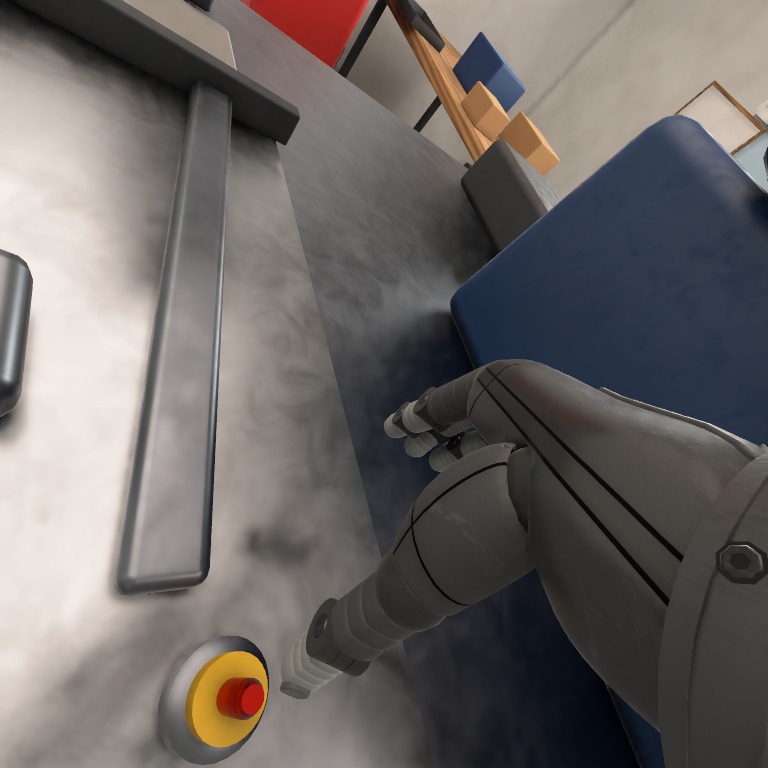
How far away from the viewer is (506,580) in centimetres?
7.5

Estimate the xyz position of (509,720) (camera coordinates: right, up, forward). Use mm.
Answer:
(151, -405, 465)

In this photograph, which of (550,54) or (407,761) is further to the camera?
(550,54)

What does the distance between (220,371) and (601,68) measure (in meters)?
5.412

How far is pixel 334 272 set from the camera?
2.230ft

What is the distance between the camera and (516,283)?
727 millimetres

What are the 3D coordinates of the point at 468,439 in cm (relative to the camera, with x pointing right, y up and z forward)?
(3.8, -2.5, 17.2)

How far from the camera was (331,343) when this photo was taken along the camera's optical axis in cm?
58.7

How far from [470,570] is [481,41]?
3.321 meters

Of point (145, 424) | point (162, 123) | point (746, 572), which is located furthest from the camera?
point (162, 123)

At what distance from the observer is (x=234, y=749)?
0.825ft

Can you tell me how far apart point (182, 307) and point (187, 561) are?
0.230 meters

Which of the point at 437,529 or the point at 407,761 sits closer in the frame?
the point at 437,529

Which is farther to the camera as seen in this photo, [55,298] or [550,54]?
[550,54]

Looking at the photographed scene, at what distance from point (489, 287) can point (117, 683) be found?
75.3 centimetres

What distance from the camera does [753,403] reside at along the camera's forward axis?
0.476 metres

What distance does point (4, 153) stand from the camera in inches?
14.50

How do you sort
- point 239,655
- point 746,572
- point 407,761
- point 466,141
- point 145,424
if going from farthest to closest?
point 466,141, point 407,761, point 145,424, point 239,655, point 746,572

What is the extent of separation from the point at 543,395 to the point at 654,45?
5409 mm

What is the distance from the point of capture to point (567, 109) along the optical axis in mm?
4228

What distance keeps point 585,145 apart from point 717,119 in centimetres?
119.6

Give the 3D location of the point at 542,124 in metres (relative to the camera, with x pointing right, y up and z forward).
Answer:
(1.823, 2.984, 4.435)

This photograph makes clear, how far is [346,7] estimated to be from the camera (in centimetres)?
216.8
